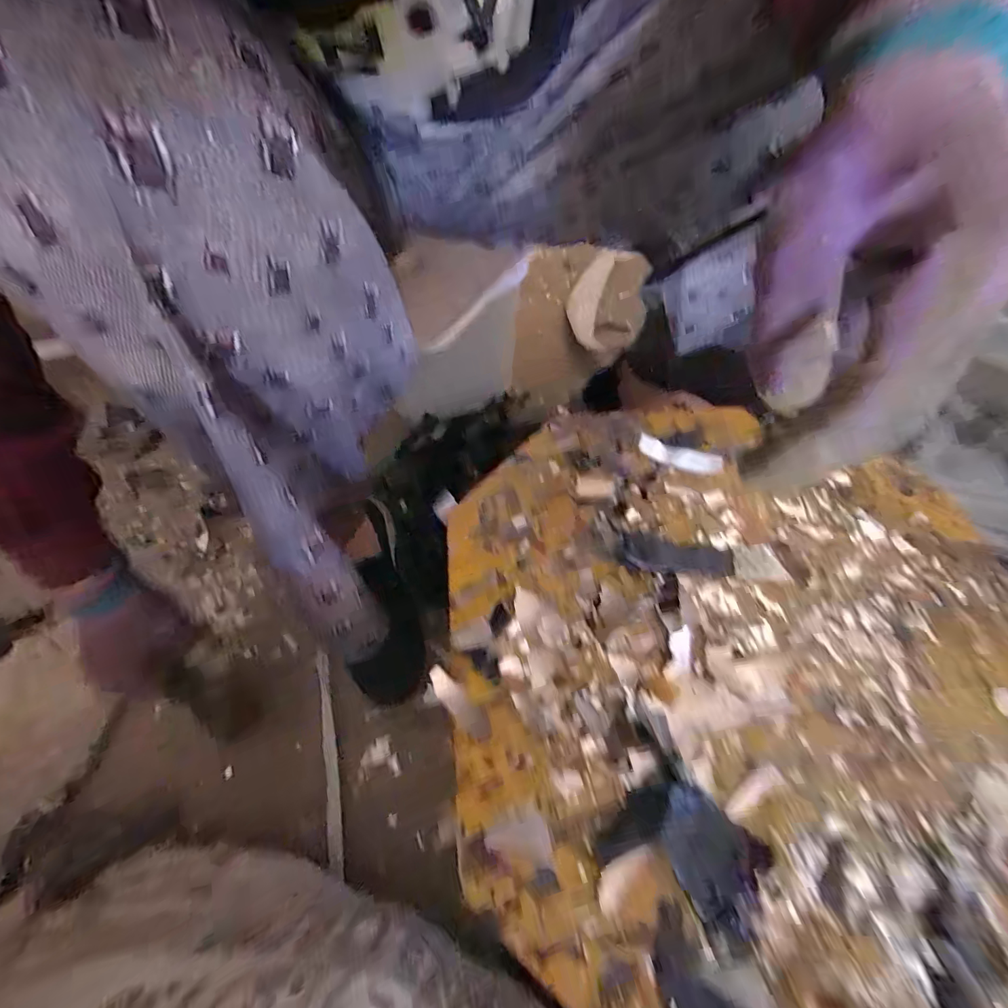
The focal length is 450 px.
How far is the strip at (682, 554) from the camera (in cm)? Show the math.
Edges: (617, 546), (735, 570)
Actual span ≈ 7.7 cm
Span in the image = √((735 − 617)² + (570 − 546)²) = 120 px
Distance from the camera = focal length × actual span / span in the image = 450 × 7.7 / 120 = 28.9 cm
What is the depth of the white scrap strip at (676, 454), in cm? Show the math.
Edges: (637, 445), (723, 470)
Actual span ≈ 6.6 cm
Span in the image = √((723 − 637)² + (470 − 445)²) = 90 px
Distance from the camera = focal length × actual span / span in the image = 450 × 6.6 / 90 = 33.0 cm
